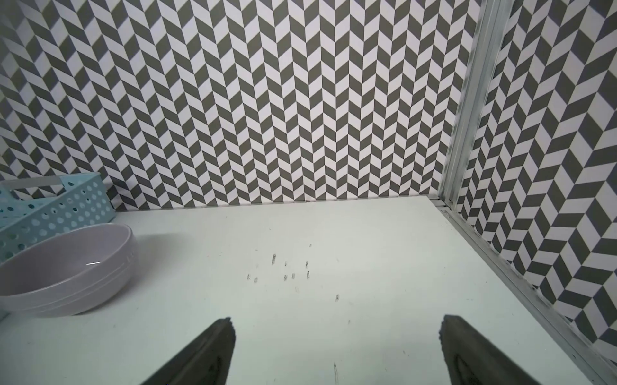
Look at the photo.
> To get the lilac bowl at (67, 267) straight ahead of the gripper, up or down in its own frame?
Down
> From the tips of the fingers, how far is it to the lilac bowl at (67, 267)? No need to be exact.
About 0.40 meters
